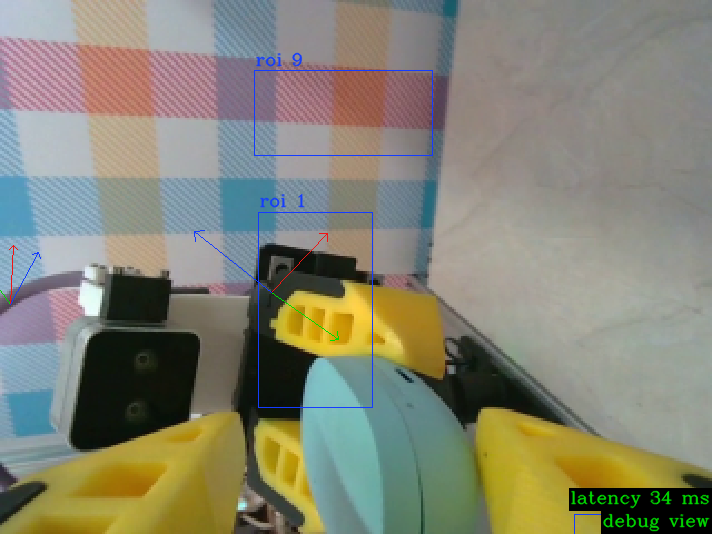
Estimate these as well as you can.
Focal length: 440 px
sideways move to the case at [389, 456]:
Right 0.6 centimeters.
